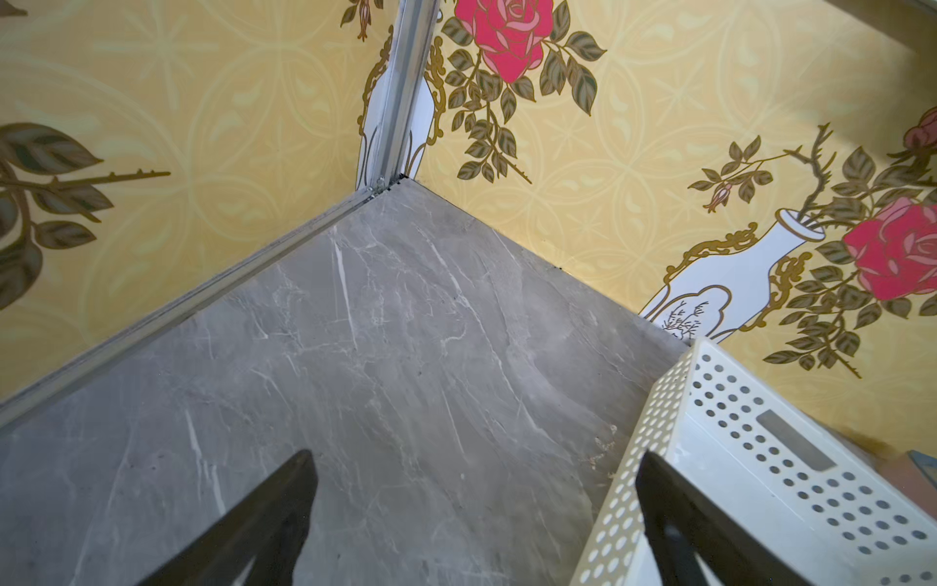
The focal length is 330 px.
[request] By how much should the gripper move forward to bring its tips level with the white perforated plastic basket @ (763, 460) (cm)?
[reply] 17.4 cm
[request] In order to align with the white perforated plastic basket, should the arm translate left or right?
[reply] right
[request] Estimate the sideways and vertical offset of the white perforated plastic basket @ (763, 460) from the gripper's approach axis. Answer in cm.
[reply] 31.9 cm right, 23.4 cm down
